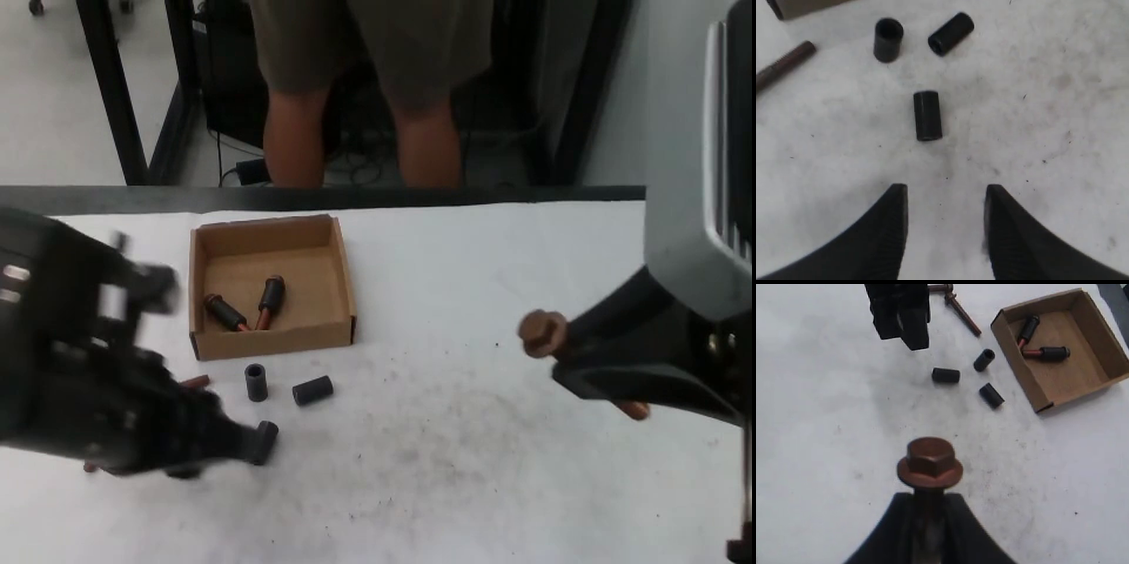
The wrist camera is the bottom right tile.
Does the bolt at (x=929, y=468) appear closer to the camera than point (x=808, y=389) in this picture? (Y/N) Y.
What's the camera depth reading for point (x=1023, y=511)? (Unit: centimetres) About 45.0 cm.
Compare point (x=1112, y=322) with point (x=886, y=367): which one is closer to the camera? Point (x=886, y=367).
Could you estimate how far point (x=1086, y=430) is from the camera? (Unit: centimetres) About 51.7 cm.
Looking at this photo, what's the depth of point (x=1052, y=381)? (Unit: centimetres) About 52.4 cm.
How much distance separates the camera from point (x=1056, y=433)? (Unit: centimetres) About 50.1 cm.
